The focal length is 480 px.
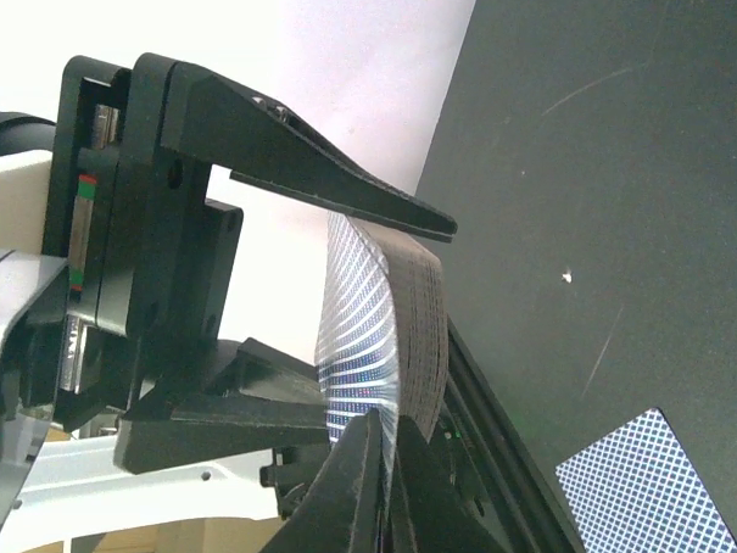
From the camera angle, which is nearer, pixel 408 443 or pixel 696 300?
pixel 408 443

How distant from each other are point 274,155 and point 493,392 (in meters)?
0.29

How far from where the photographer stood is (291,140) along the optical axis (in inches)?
4.64

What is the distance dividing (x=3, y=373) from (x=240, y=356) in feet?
0.25

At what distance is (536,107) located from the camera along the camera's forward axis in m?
0.33

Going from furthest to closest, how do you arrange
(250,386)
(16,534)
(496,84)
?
(496,84), (16,534), (250,386)

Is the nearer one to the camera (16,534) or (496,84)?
(16,534)

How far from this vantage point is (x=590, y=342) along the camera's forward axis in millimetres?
269

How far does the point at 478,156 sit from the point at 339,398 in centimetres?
31.9

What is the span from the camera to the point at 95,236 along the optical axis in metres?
0.12

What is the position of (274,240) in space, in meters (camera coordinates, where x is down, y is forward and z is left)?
(-0.046, 0.610, 0.120)

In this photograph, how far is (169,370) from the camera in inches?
5.53

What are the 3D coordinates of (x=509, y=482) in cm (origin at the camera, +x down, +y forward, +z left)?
(14.0, 32.3, -9.6)

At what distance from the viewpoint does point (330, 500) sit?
0.199 ft

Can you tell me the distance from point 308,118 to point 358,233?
17.61 inches

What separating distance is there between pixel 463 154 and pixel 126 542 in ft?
12.11

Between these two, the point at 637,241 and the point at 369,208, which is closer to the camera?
the point at 369,208

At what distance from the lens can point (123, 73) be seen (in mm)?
112

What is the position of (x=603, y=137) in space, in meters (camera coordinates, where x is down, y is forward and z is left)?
(-0.080, 0.271, -0.135)

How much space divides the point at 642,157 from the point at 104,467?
1.208ft

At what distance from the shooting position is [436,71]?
1.736ft

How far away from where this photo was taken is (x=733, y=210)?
19.9 cm

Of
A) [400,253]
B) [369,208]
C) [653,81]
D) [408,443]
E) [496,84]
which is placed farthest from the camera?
[496,84]
